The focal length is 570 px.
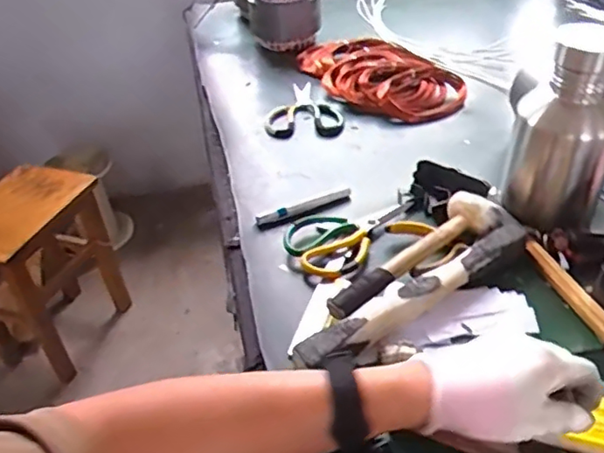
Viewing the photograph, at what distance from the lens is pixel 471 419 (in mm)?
416

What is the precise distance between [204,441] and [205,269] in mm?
1489

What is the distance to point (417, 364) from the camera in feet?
1.43

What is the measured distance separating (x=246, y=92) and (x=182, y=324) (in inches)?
32.89

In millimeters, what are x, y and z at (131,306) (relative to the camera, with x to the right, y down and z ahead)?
(-509, 239, 1729)

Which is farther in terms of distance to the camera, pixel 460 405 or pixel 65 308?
pixel 65 308

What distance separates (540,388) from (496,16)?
4.998 ft

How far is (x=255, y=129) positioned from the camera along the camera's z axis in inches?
38.42

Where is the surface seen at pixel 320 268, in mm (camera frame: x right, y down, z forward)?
(22, 51, 691)

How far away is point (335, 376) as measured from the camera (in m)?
0.42

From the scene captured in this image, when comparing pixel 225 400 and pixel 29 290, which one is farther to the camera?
pixel 29 290

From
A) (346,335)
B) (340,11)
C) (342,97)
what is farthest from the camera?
(340,11)

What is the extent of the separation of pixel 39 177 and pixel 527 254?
1.24 m

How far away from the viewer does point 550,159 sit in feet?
2.28

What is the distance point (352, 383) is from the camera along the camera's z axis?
421 millimetres

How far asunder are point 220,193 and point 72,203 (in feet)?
2.41

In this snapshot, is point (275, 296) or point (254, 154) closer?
point (275, 296)

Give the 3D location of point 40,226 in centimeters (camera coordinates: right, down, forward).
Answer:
(-59.3, 0.1, 131.8)

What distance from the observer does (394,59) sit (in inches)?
42.95

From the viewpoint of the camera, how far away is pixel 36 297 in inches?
60.29

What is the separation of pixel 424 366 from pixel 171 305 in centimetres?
136.3

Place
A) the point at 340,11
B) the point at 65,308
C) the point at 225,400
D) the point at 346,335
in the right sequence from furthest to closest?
the point at 65,308, the point at 340,11, the point at 346,335, the point at 225,400

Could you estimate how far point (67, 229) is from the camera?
163.5 centimetres
